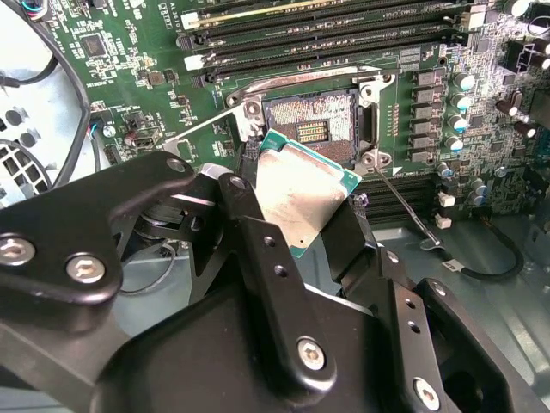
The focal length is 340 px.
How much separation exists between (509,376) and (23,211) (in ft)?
0.399

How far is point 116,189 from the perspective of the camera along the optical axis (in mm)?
86

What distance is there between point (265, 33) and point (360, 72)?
5.9 centimetres

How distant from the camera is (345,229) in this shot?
0.469 ft

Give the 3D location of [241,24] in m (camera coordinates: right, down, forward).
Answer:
(-0.018, -0.098, 0.185)

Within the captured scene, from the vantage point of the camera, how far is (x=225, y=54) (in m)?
0.193

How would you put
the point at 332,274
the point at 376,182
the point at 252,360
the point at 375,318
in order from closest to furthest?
the point at 252,360, the point at 375,318, the point at 332,274, the point at 376,182

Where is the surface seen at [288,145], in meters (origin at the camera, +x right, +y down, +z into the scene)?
(0.006, -0.024, 0.140)

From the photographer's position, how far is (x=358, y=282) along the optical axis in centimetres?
12.0

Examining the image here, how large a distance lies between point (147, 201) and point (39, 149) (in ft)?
0.690

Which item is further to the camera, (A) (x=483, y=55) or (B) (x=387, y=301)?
(A) (x=483, y=55)

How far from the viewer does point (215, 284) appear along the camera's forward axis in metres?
0.097

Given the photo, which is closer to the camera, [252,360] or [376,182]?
[252,360]

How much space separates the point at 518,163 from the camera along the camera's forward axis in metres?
0.235

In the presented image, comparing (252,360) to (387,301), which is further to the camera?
(387,301)

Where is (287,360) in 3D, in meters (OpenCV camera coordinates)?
(0.003, 0.028, 0.062)

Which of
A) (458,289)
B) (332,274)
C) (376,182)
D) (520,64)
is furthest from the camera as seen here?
(376,182)

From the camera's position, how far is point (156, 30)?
0.626ft

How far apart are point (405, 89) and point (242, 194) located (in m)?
0.147

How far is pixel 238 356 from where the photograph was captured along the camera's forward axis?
2.58 inches

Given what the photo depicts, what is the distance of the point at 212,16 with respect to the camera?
0.587ft

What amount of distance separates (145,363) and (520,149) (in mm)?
262
